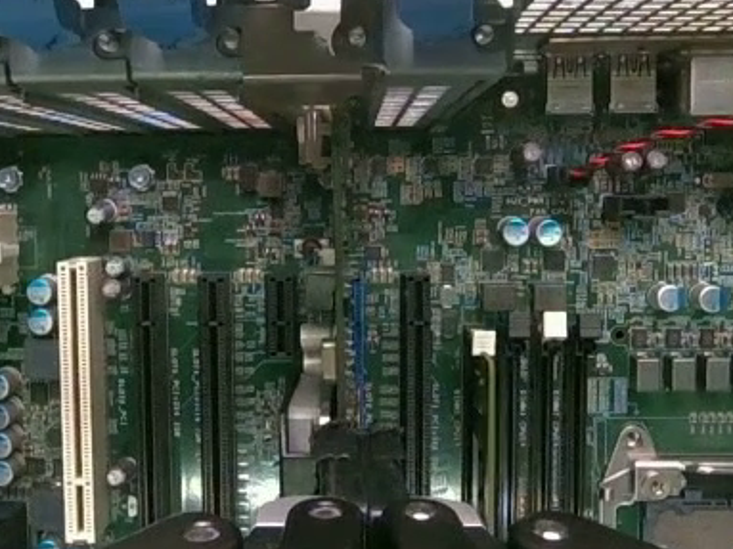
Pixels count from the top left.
depth at the spot at pixel (x=58, y=498) (mm): 235
the spot at pixel (x=628, y=278) depth estimate (mm): 233
distance camera to the spot at pixel (x=686, y=29) (mm): 187
